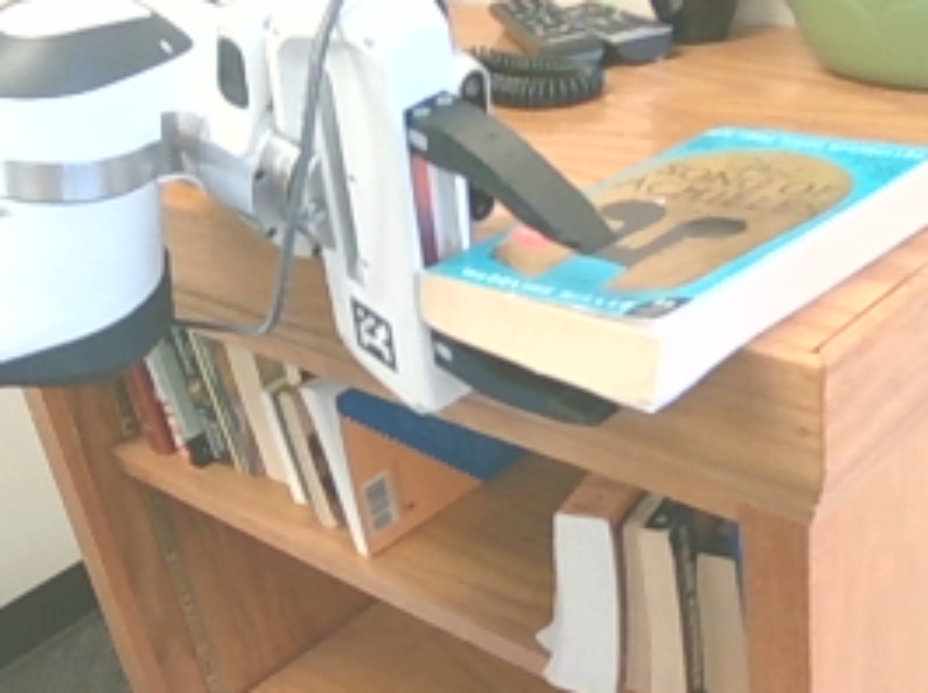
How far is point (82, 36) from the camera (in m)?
0.59
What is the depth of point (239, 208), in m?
0.63
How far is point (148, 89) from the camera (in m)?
0.62
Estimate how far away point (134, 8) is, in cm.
62.6
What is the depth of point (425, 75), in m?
0.54
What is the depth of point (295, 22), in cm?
54.3
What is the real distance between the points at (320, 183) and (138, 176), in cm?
8.7
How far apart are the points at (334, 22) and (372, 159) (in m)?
0.06
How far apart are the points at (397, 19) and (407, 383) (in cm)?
18.3
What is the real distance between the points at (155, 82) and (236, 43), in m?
0.06
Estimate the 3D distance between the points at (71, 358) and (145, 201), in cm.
8.4
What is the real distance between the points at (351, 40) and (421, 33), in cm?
2.8
